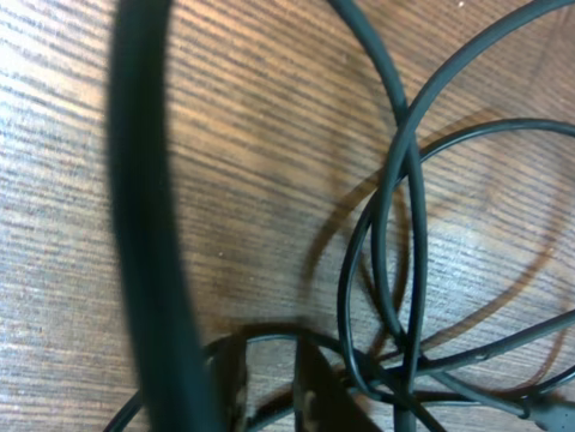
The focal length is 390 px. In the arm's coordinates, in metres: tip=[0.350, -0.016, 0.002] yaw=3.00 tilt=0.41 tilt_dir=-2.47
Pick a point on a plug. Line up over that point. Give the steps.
Plug: at (560, 415)
Going straight down, the gripper lands at: (254, 325)
Gap right in the picture ~ 0.128 m
Gap up in the picture ~ -0.055 m
Picture right, in the arm's axes = (cos(yaw), sin(yaw)) = (cos(3.00), sin(3.00)) = (-0.990, 0.141)
Picture up, in the arm's axes = (-sin(yaw), cos(yaw)) = (-0.141, -0.990)
Move = gap right * picture right + gap up * picture up = 0.128 * (-0.990, 0.141) + (-0.055) * (-0.141, -0.990) = (-0.119, 0.072) m
Goal = tip + move = (0.350, -0.016) + (-0.119, 0.072) = (0.231, 0.056) m
Length of the move = sqrt((-0.119)**2 + 0.072**2) = 0.139 m
Lined up before the move (within 0.02 m)? 0.139 >= 0.02, so no
